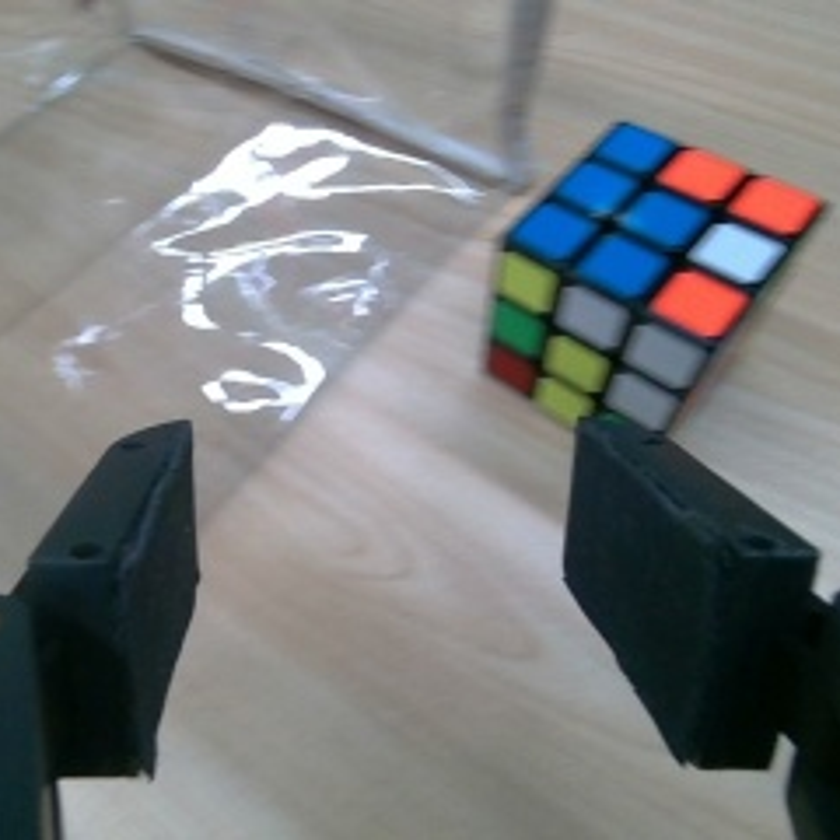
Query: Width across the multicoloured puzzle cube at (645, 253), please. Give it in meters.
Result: 0.055 meters
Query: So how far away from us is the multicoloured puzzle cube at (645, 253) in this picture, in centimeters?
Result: 17.5 centimeters
